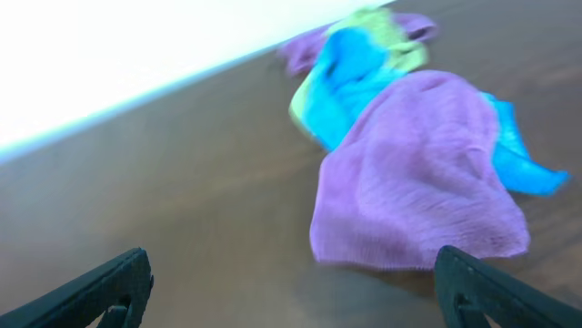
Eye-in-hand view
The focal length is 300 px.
Prompt: I'm about to grab the purple cloth located at (x=413, y=196). How wide is it?
Response: 5.7 inches

Prompt: How far is the purple cloth located at (x=413, y=196) from me, looking through this camera?
Response: 8.4 inches

